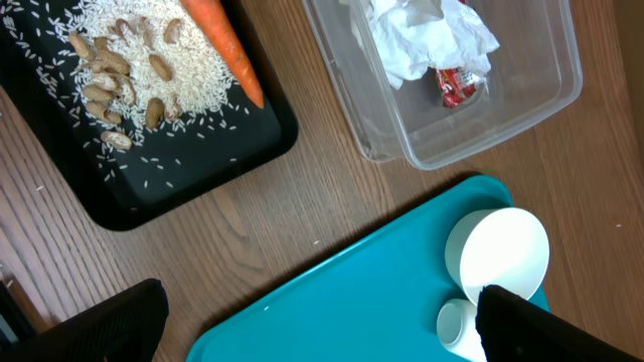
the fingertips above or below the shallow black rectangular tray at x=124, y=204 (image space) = below
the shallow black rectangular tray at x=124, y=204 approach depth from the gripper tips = 18.7 cm
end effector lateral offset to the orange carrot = left 7.7 cm
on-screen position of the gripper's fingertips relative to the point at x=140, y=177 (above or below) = below
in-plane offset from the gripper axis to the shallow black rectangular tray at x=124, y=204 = left 18.2 cm, down 7.8 cm
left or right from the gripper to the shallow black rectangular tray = left
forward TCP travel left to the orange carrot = 23.6 cm
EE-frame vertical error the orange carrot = up 4.1 cm
